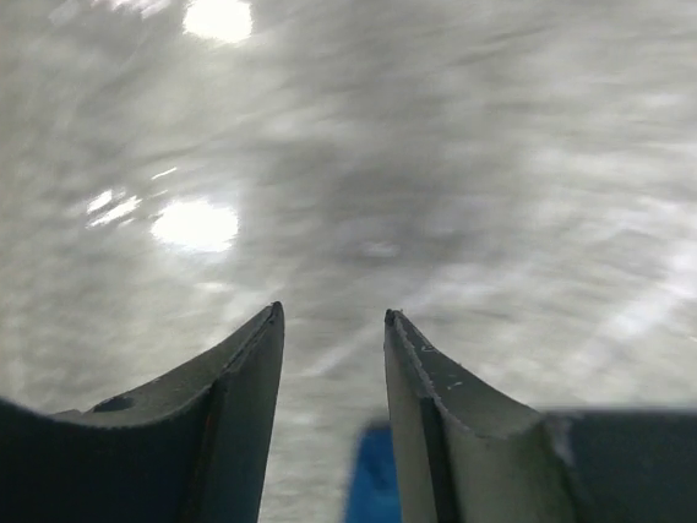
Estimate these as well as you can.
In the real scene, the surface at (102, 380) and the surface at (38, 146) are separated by 10.0 cm, point to point.
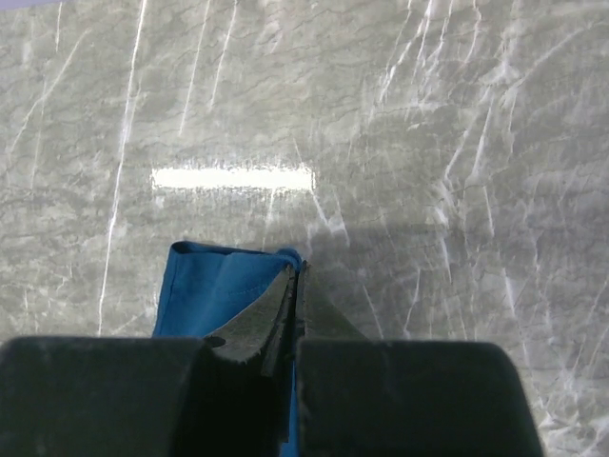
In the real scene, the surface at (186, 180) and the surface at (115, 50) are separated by 9.6 cm, point to point.
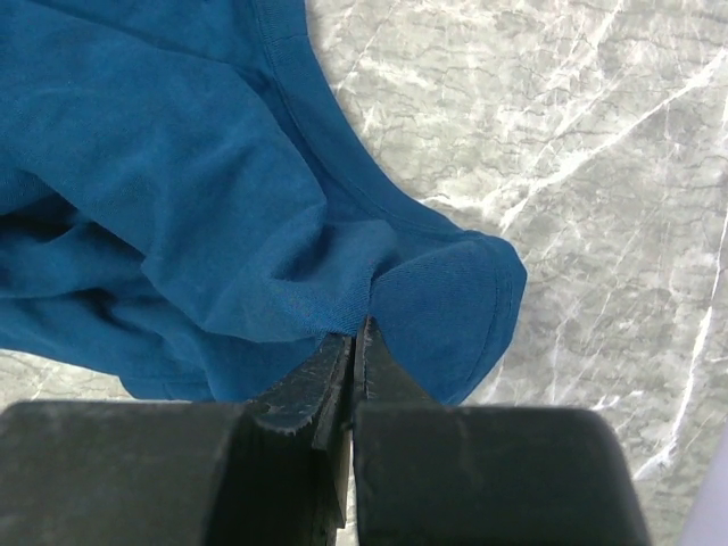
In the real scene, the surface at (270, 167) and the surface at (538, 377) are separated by 19.4 cm, point to point.
